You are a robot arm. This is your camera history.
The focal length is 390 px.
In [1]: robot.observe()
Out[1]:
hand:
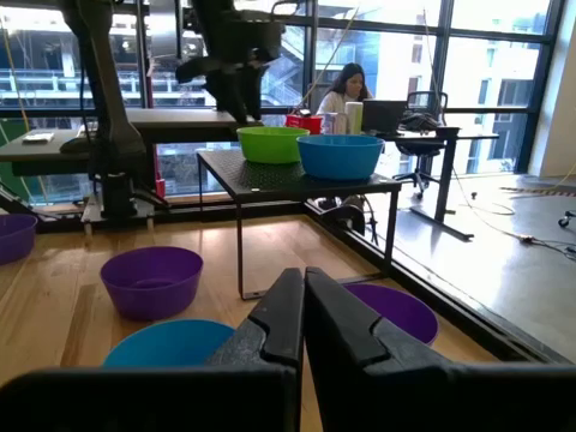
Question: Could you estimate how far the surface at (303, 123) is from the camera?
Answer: approximately 8 ft

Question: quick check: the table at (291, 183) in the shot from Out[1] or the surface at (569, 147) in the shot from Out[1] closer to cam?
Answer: the table at (291, 183) in the shot from Out[1]

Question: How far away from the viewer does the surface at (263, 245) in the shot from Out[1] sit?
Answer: approximately 2 ft

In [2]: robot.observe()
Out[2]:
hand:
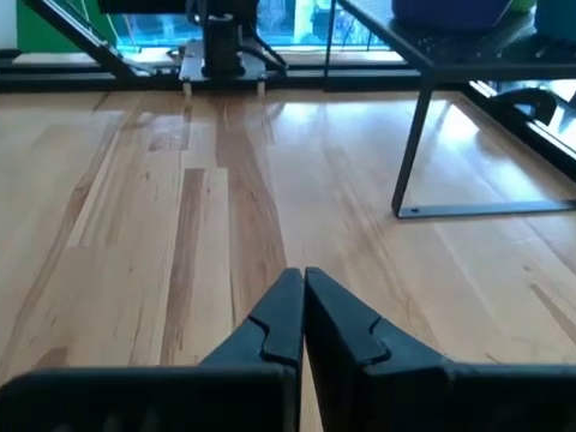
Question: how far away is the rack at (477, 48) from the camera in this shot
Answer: approximately 1 ft

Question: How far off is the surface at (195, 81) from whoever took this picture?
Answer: approximately 2 ft

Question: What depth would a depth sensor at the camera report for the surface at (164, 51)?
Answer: approximately 2 ft

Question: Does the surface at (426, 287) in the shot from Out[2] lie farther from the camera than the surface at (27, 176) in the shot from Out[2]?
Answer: no

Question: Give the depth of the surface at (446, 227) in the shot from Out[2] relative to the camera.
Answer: approximately 1 ft

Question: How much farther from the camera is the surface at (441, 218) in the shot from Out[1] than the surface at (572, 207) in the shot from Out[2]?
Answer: 9 ft

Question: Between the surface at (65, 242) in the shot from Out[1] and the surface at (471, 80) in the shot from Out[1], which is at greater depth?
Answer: the surface at (471, 80) in the shot from Out[1]

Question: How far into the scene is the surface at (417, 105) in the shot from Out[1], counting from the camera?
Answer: approximately 12 ft

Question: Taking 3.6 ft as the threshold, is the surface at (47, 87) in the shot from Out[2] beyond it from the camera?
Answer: no

